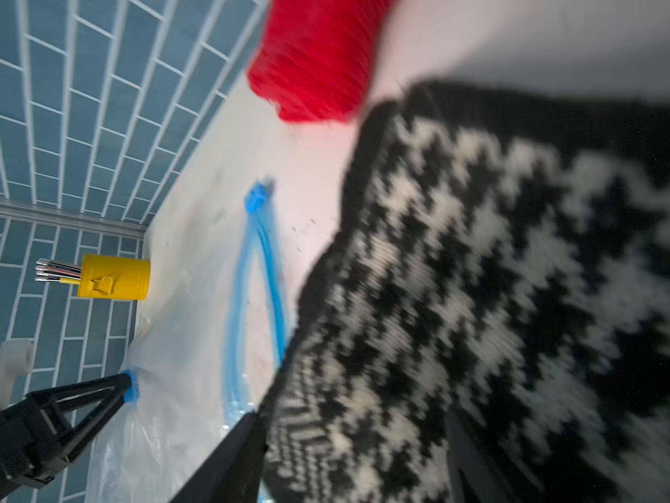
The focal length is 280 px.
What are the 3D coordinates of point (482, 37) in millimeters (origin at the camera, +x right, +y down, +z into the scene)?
(76, -101, 144)

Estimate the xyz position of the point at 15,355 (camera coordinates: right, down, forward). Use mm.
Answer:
(-290, 88, 265)

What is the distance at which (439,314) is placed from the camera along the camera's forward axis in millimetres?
100

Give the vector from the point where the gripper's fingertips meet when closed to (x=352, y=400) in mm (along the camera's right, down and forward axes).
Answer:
(3, 5, 23)

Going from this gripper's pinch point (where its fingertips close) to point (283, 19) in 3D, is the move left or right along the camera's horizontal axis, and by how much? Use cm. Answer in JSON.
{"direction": "left", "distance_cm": 4.0}

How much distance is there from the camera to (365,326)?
0.385 feet

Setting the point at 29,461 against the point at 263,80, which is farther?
the point at 29,461

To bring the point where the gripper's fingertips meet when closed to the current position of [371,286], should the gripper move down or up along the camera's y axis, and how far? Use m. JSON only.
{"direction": "up", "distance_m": 0.039}

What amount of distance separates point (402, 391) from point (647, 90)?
13.1 cm

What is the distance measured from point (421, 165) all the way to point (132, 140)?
60.9 cm

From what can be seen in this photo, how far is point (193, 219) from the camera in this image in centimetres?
46.8

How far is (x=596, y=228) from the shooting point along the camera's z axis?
0.073 meters

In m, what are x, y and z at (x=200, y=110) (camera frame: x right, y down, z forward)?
(-0.219, -0.215, 0.477)

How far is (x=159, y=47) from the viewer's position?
0.383 m

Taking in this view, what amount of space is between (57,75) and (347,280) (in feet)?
1.774

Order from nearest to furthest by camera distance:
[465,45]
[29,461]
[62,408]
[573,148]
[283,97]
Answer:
[573,148] < [465,45] < [283,97] < [29,461] < [62,408]

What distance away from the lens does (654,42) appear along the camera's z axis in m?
0.096

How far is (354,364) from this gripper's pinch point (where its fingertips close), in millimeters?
26

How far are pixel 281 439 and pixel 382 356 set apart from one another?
0.223 feet

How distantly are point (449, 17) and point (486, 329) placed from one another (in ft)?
0.536

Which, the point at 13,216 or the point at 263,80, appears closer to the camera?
the point at 263,80

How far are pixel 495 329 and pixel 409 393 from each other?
0.038m

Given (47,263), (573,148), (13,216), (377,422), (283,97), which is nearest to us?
(573,148)

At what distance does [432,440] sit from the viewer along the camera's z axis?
0.096 meters

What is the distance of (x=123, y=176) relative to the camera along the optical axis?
0.630 m

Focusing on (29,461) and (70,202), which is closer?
(29,461)

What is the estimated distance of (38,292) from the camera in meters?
0.666
